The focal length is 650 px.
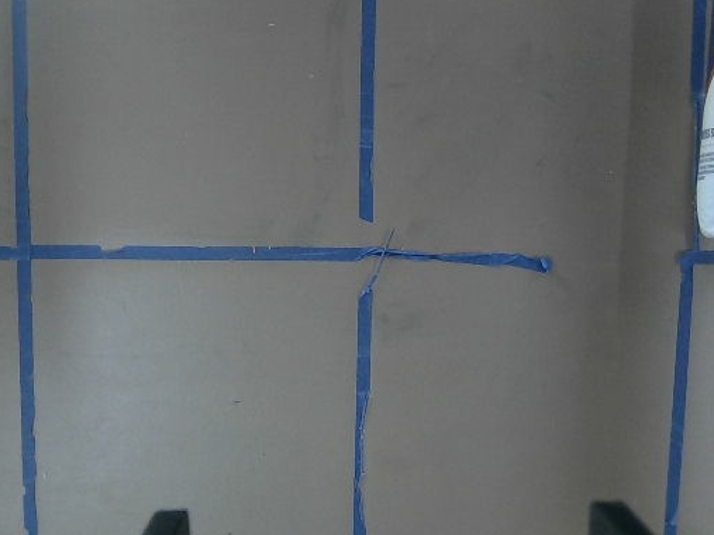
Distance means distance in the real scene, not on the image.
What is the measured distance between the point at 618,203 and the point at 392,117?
0.577 feet

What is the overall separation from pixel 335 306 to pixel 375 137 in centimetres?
12.4

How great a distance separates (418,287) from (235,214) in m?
0.141

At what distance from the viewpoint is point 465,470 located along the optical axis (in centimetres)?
48.7

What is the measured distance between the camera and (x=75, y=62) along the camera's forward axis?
1.475ft

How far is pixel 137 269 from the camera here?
0.462 metres

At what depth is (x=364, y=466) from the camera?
1.580 feet

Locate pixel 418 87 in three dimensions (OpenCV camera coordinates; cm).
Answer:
(4.3, -12.6, 46.6)

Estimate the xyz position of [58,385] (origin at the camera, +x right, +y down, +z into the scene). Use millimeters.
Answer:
(-216, 85, 464)

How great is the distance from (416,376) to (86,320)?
0.792 feet

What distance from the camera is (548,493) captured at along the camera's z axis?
0.492 m

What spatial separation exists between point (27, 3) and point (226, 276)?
231mm

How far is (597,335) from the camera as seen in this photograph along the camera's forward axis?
0.486 m

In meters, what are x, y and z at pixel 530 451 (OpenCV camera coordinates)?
(0.129, 0.137, 0.489)

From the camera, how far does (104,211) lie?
1.501 feet

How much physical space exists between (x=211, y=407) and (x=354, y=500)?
126 millimetres

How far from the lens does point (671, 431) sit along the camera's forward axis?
49.5 centimetres

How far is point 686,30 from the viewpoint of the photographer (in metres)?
0.477
